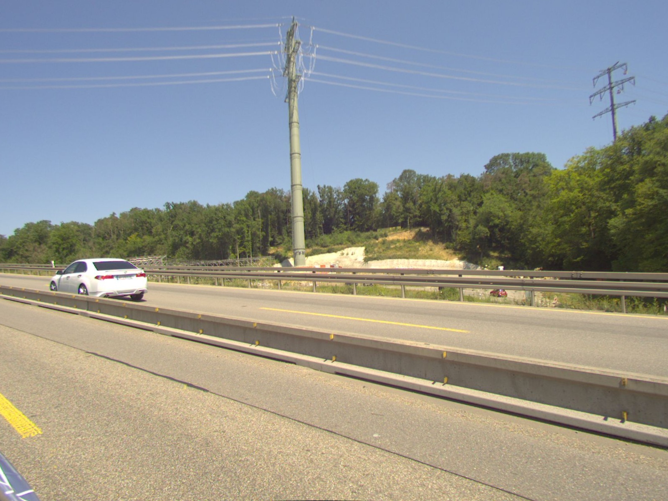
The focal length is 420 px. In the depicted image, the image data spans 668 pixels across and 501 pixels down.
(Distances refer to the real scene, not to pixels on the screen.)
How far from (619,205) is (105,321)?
251ft

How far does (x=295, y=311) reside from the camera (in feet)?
35.6

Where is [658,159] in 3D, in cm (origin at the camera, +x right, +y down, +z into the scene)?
(4026, -1100, 5306)

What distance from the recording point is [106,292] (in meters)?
11.7

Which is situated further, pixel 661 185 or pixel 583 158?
pixel 583 158

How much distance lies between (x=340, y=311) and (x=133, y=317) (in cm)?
480

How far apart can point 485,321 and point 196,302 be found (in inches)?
350

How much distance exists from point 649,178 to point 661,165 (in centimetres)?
283

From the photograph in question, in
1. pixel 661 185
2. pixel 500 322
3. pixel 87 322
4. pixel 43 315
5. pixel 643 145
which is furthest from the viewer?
pixel 643 145

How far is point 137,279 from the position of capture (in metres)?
12.0

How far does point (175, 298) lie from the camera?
14.5m

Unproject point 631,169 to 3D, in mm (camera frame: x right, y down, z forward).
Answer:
(46009, -12241, 65913)

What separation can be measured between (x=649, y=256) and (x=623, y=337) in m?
54.3

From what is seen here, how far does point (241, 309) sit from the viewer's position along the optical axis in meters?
11.3

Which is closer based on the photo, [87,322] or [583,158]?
[87,322]

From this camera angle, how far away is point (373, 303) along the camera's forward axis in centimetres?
1210

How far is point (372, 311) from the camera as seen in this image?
1058 centimetres

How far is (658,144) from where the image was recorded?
55313 mm

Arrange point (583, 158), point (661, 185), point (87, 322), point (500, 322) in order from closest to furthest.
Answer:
point (500, 322), point (87, 322), point (661, 185), point (583, 158)

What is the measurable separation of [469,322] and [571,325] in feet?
6.12

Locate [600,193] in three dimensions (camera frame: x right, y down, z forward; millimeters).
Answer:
(43065, -8882, 68754)

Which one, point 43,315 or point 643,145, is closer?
point 43,315

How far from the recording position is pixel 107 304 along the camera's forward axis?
953cm
